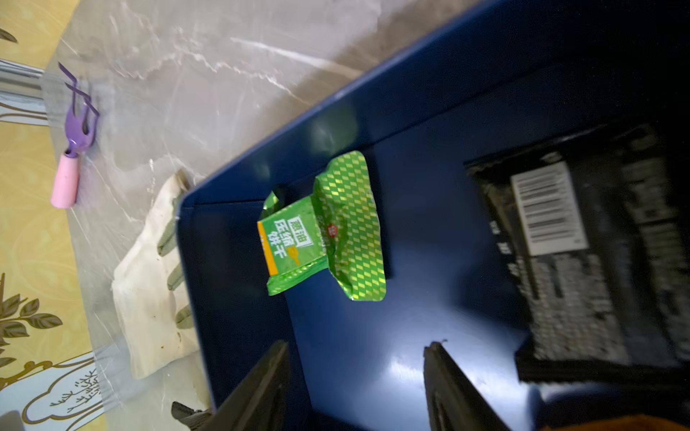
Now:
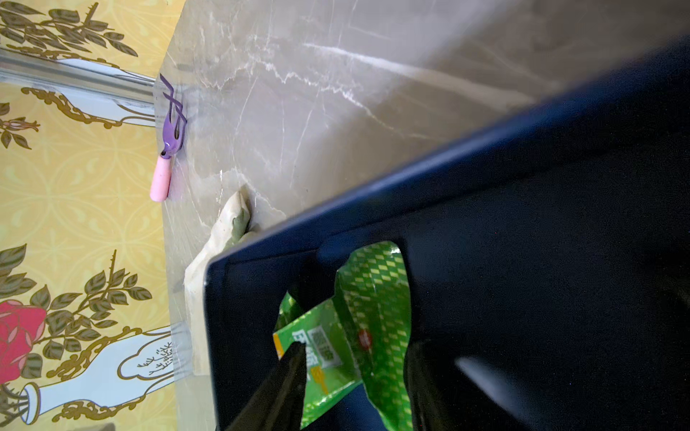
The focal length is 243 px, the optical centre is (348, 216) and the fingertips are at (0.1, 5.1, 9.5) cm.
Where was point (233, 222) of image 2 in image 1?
[172, 203]
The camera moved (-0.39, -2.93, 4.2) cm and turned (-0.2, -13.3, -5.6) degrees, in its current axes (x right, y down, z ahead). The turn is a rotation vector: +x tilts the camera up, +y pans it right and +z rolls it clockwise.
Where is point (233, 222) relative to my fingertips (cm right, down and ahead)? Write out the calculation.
Same point in image 1: (172, 203)
Lens distortion: small
With the camera's turn undone = (172, 203) rotated by (0.2, 13.3, 5.6) degrees = (248, 191)
Shift in y = 191 - 222 = -31 px
Pixels from centre = 191 - 216 = -25 px
Depth = (focal length * move down - pixels from centre * move ahead) / shift = (243 * (-2.93) - (-25) * 4.2) / (-31) = (-711.99 - (-105)) / (-31) = -606.99 / (-31) = 19.6 cm
Right of the camera = (x - centre x) * depth / focal length = (233 - 348) * 19.6 / 243 = -9.3 cm
Down from the camera = (y - centre y) * depth / focal length = (222 - 216) * 19.6 / 243 = 0.5 cm
From the fingertips = (right, down, depth) - fingertips = (-9.3, 0.5, 19.6) - (0.1, 5.1, 9.5) = (-9.4, -4.6, 10.1) cm
Between the fingers? no
